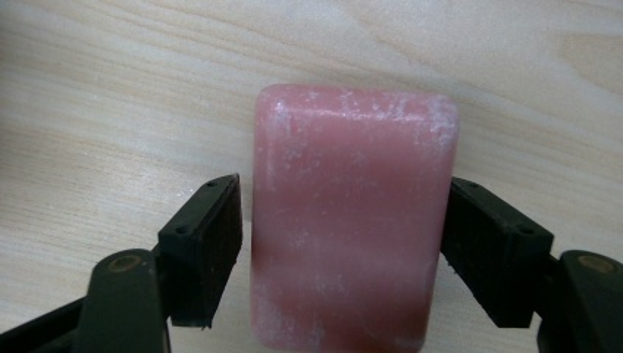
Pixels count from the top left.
### Please tell me the depth of the surface at (84,75) as seen from the camera. Tell me briefly.
0.109 metres from the camera.

### Which is further off, the surface at (435,312) or the surface at (291,287)? Answer in a sentence.
That would be the surface at (435,312).

### Is the surface at (322,91) or is the surface at (227,152) the farther one from the camera? Tell me briefly.
The surface at (227,152), I'd say.

### Estimate the camera's range to the surface at (322,206). Answer in a sentence.
The camera is 0.074 metres from the surface at (322,206).

### What distance is the surface at (312,52) from the camera at? Answer in a sentence.
That's 0.104 metres.

### Tell me the distance between the surface at (322,206) and the surface at (312,52). Tell me briefly.
~0.057 metres

### distance the surface at (84,75) and the surface at (435,312)
Tell me briefly.
0.151 metres

